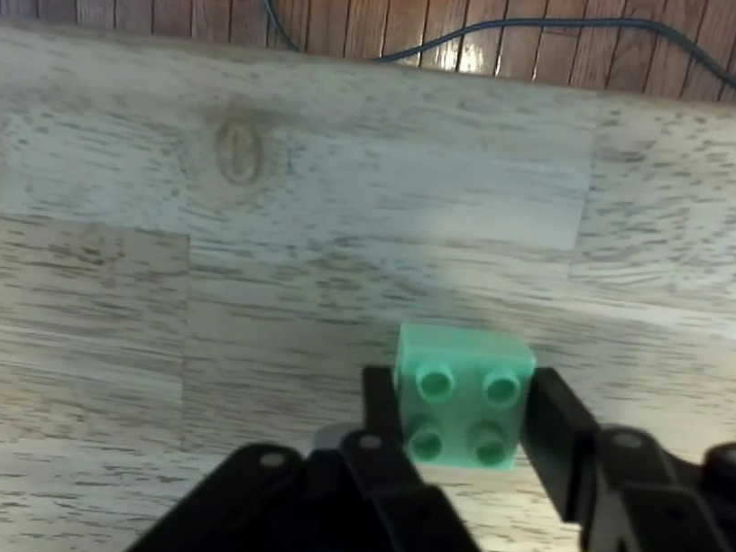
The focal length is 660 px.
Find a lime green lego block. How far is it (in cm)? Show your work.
Position in the image: (465, 418)
Endpoints: (452, 465), (469, 329)
Size in the image = √((469 − 452)² + (465 − 329)²) = 137 px
True size ≈ 3.4 cm
Depth = focal length × true size / size in the image = 660 × 3.4 / 137 = 16.4 cm
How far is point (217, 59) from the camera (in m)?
0.156
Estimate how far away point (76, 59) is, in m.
0.155
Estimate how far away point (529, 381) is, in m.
0.159
